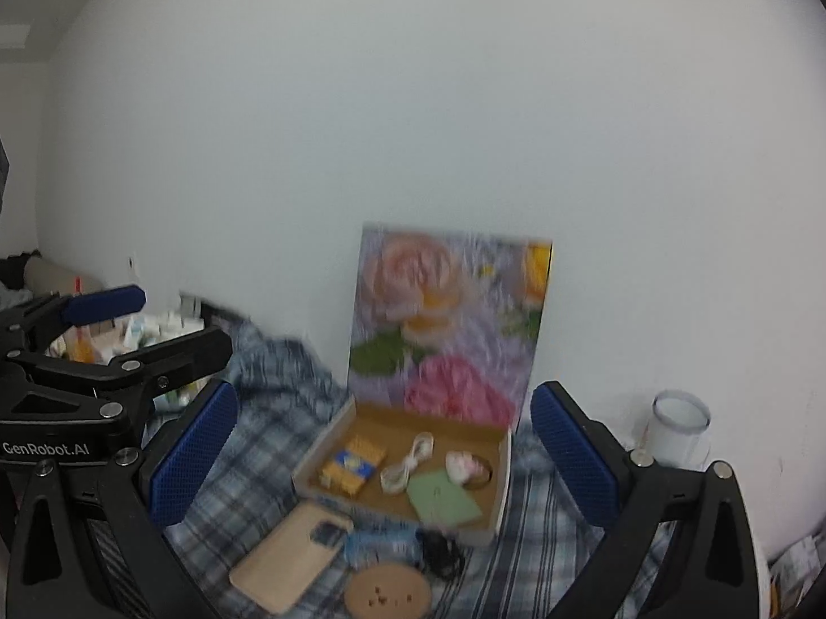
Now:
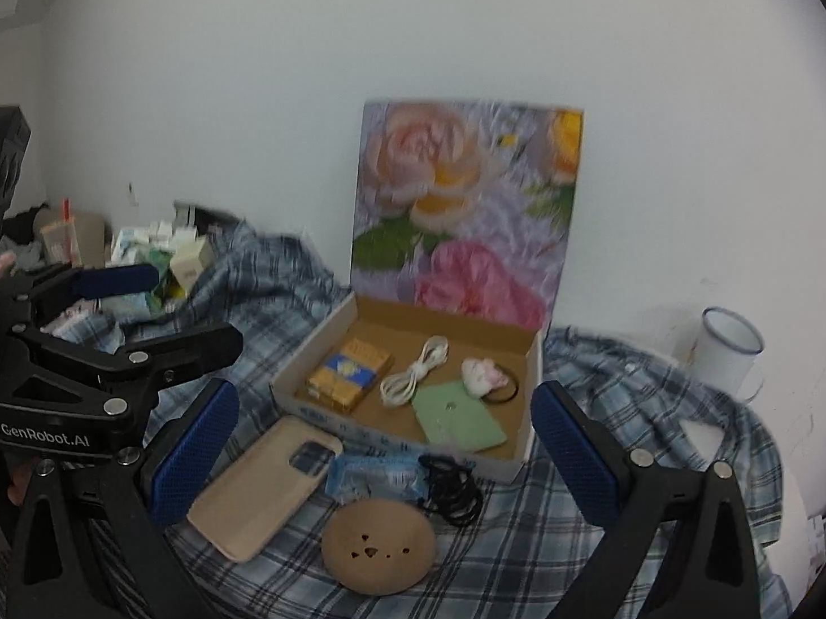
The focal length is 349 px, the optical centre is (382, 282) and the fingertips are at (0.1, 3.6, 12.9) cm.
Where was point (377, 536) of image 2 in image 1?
[386, 589]
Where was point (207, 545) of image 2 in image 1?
[249, 602]
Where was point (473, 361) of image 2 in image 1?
[454, 455]
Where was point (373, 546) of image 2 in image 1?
[384, 596]
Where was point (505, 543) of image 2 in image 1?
[483, 591]
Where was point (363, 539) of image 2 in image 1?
[376, 591]
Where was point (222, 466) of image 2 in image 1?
[254, 541]
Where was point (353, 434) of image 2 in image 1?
[361, 515]
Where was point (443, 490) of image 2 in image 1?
[434, 553]
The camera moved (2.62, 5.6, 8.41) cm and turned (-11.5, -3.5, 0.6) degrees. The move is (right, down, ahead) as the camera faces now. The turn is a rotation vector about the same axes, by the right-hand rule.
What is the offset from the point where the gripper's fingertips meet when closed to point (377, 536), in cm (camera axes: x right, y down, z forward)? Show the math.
In image 1: (386, 589)
Lens distortion: too large to triangulate
Depth by eye ≈ 19.9 cm
Right of the camera ≈ -0.3 cm
Down from the camera ≈ 18.1 cm
From the fingertips = (right, down, depth) - fingertips = (-0.3, 18.1, 19.9) - (0.1, 3.6, 12.9) = (-0.4, 14.5, 7.0) cm
Between the fingers? no
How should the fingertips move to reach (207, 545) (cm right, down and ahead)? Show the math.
In image 1: (249, 602)
Lens distortion: large, but it mostly cancels out here
Without the rotation = (249, 602) rotated by (11.5, 3.5, -0.6) degrees = (292, 488)
Disparity in x = 292 - 207 = 85 px
Pixels from centre = 292 - 382 = -90 px
Depth = (focal length * move right - pixels from centre * move ahead) / disparity = (349 * 2.62 - (-90) * 8.41) / 85 = (914.38 - (-756.9)) / 85 = 1671.28 / 85 = 19.7 cm
Right of the camera ≈ -14.4 cm
Down from the camera ≈ 21.6 cm
From the fingertips = (right, down, depth) - fingertips = (-14.4, 21.6, 19.7) - (0.1, 3.6, 12.9) = (-14.5, 18.0, 6.8) cm
Between the fingers? no
